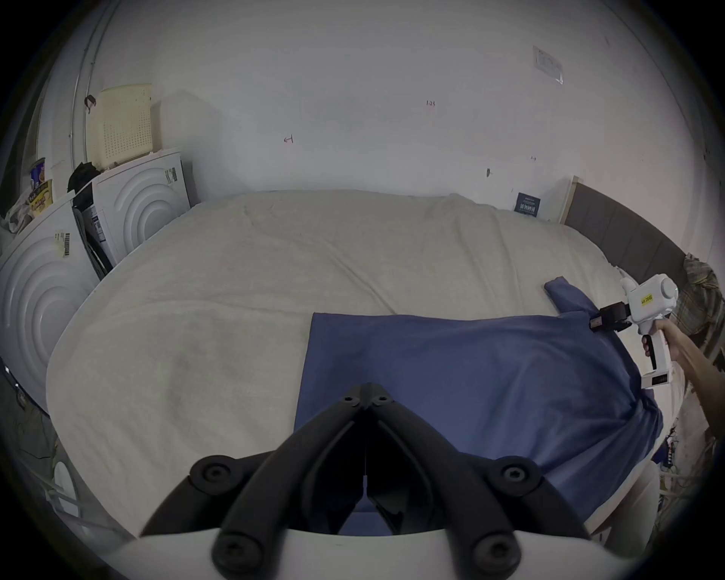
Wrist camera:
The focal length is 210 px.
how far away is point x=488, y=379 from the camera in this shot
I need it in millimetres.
223

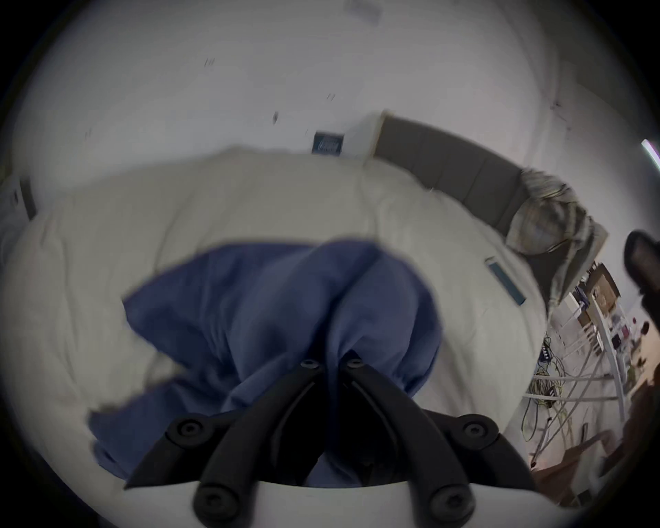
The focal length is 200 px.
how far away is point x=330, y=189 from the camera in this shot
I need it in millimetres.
437

